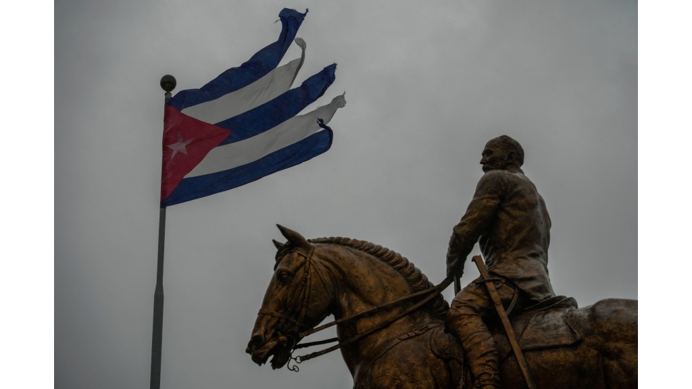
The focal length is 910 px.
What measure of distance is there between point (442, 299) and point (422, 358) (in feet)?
3.57

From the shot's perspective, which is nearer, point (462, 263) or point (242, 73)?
point (462, 263)

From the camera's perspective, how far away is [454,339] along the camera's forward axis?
33.0 ft

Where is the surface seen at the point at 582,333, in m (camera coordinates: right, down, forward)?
(2.44, 1.44, 9.43)

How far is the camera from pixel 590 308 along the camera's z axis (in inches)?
375

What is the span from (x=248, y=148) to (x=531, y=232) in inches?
243

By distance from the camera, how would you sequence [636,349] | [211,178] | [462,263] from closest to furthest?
1. [636,349]
2. [462,263]
3. [211,178]

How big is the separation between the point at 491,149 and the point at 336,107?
5188mm

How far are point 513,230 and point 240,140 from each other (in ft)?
20.4

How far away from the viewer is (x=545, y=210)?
11.2 metres

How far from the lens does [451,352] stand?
9.96 metres

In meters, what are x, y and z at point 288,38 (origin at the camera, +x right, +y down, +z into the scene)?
(-1.04, -2.81, 16.36)

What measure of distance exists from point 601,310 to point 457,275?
213 cm

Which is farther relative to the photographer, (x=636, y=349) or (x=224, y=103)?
(x=224, y=103)

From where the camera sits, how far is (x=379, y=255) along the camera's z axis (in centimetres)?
1099

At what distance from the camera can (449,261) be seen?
11062 millimetres

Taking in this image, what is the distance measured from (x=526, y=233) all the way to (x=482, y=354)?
1800 millimetres

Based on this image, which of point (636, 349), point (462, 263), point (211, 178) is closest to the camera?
point (636, 349)

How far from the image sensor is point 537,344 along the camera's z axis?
31.5 feet

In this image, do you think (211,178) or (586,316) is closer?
(586,316)

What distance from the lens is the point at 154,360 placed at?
1303 centimetres

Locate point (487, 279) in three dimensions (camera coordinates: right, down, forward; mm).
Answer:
(1580, 946, 10164)

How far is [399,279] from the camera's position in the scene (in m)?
10.9
